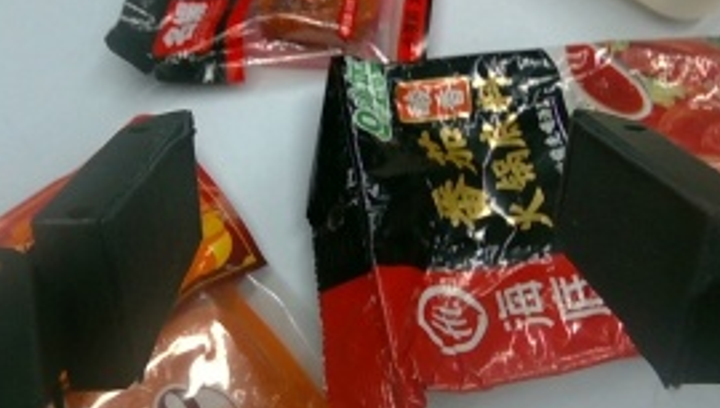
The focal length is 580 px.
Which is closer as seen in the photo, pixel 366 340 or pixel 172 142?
pixel 172 142

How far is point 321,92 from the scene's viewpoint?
0.908 feet

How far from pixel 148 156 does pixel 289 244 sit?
0.510 feet

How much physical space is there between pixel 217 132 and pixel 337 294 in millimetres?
103

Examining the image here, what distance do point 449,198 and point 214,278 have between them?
0.097 metres

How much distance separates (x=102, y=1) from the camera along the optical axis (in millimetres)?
303

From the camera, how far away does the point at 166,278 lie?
0.303ft

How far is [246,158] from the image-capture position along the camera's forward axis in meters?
0.259

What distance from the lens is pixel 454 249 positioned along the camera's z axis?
0.736ft

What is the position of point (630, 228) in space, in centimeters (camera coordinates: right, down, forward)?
(4.1, 0.4, 8.9)

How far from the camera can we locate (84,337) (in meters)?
0.078

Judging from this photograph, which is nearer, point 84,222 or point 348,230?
point 84,222

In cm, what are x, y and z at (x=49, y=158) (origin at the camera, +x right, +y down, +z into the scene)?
(-14.2, -2.1, 25.7)

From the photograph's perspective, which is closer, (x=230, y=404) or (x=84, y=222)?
(x=84, y=222)

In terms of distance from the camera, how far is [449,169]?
9.39 inches

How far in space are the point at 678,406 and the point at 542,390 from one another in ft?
0.160

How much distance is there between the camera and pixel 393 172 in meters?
0.228
